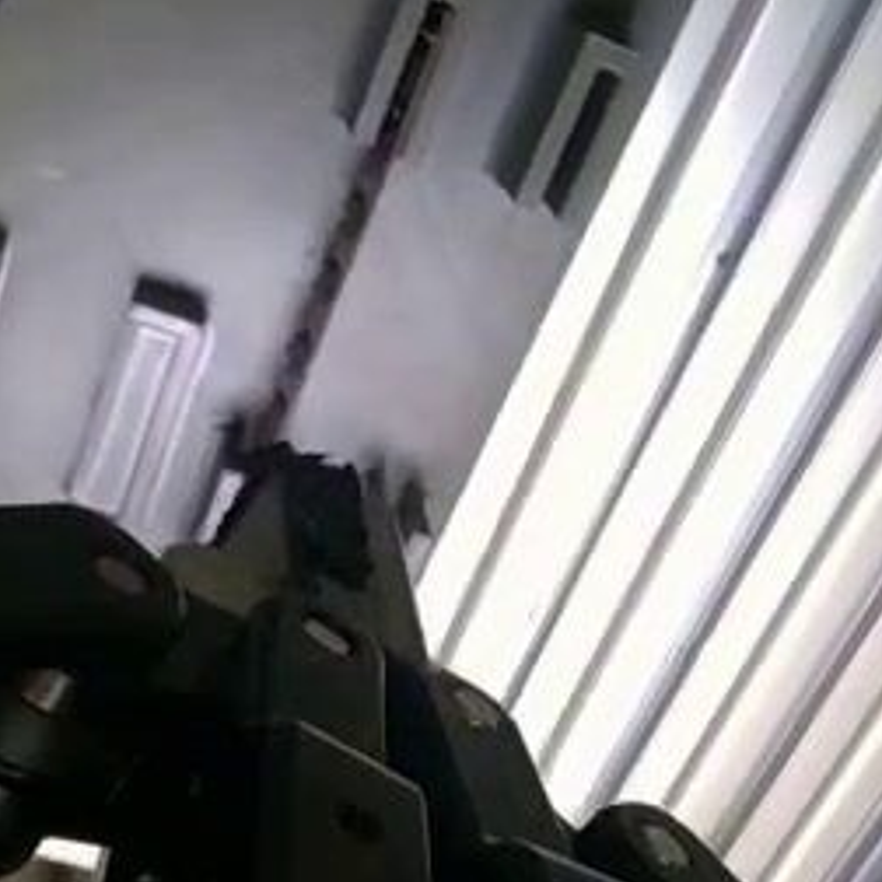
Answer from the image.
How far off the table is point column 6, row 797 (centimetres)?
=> 22.1 cm
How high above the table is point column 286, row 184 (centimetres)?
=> 0.0 cm
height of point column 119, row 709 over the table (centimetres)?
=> 21.7 cm
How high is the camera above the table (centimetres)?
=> 30.4 cm
